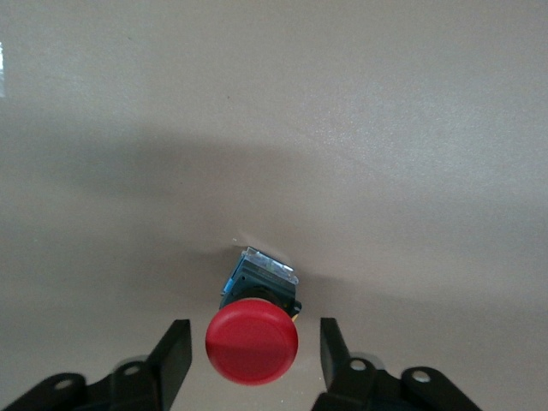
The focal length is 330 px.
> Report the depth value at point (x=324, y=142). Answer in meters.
roughly 0.193 m
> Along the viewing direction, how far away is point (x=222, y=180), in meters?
roughly 0.197 m
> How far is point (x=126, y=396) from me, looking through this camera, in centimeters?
roughly 9.4 cm
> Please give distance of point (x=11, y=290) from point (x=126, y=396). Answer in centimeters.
roughly 17.3 cm
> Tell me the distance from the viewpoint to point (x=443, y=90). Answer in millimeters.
roughly 187 mm
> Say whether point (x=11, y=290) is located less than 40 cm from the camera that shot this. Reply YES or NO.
YES
